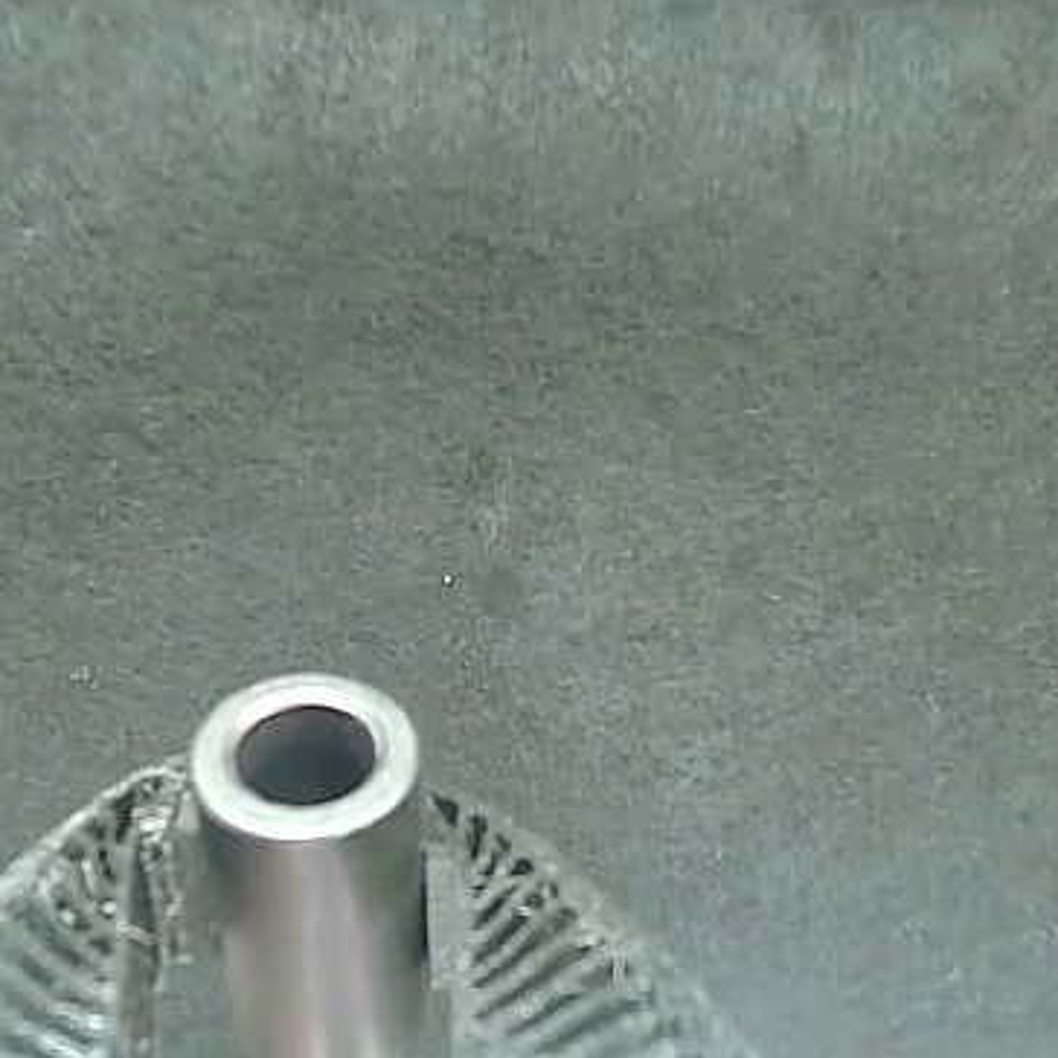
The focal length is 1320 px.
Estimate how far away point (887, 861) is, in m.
0.23
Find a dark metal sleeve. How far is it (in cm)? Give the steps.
Position in the image: (315, 925)
Endpoints: (217, 887), (423, 879)
Size in pixels = √((423 - 217)² + (887 - 879)²) = 206 px
Actual size ≈ 1.9 cm
Distance = focal length · actual size / size in pixels = 1320 · 1.9 / 206 = 12.2 cm
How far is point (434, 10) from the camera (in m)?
0.23
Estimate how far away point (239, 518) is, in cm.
24.0
